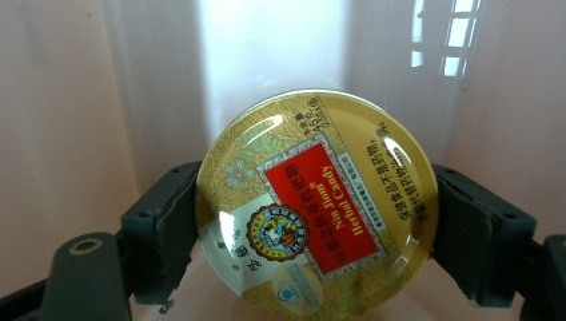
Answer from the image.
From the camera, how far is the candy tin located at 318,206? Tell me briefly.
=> About 0.071 m.
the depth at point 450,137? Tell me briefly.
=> It's roughly 0.129 m from the lens.
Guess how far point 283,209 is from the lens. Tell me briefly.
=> It's 0.072 m away.
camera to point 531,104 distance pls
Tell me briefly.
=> It's 0.125 m away.
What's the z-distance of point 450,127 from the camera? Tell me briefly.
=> Approximately 0.127 m.
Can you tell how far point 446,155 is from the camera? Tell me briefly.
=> Roughly 0.132 m.
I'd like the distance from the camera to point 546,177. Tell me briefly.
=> It's about 0.139 m away.
